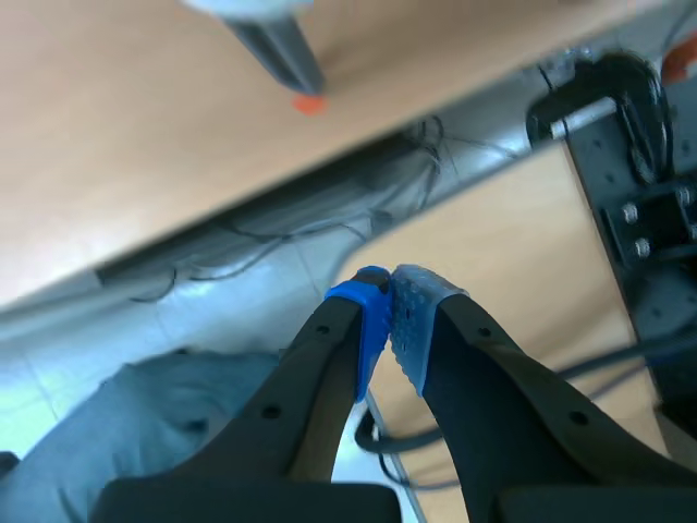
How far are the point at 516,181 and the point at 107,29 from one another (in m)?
0.399

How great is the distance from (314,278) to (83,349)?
74.2cm

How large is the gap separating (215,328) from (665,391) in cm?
109.0

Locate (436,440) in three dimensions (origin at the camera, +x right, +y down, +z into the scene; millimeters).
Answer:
(74, 151, 379)

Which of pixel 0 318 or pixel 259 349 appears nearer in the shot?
pixel 0 318

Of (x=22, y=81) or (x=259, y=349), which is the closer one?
(x=22, y=81)

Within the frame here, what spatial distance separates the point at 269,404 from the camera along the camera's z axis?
0.226 ft

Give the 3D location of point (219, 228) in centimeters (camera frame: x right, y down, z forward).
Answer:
(-18.6, -5.9, 59.8)

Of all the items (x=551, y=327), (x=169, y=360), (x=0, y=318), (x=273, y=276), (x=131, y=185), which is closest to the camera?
(x=551, y=327)

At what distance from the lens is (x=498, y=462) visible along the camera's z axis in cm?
7.8

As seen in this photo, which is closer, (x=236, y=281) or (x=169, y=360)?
(x=169, y=360)

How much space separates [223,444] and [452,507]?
1.404ft

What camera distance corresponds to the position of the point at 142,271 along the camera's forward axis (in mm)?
662

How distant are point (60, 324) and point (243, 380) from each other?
71.6cm

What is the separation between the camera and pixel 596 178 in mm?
356

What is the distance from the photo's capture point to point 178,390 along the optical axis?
0.764 meters

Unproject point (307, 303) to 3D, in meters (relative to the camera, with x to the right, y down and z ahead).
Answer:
(-0.124, 0.092, 1.195)

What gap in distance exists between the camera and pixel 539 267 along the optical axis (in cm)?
37.7

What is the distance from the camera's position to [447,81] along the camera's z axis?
376mm

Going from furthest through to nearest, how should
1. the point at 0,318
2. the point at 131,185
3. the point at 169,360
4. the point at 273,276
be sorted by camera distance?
the point at 273,276, the point at 169,360, the point at 0,318, the point at 131,185

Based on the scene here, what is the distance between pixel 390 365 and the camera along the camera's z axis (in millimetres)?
402

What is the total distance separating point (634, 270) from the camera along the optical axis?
0.362 meters

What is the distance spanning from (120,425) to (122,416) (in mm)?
13
